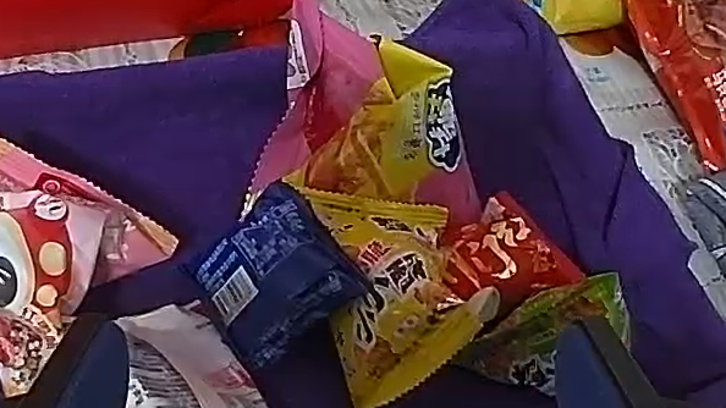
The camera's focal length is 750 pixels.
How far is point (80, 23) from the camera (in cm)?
31.9
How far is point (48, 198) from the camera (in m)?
0.227
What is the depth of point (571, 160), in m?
0.358
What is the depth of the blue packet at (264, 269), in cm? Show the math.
Real size ≈ 4.4 cm
Endpoints: (234, 230), (310, 327)
Apparent size = sqrt((310 - 234)^2 + (327 - 230)^2) = 123 px
Depth = focal length * real size / apparent size = 750 * 4.4 / 123 = 26.8 cm
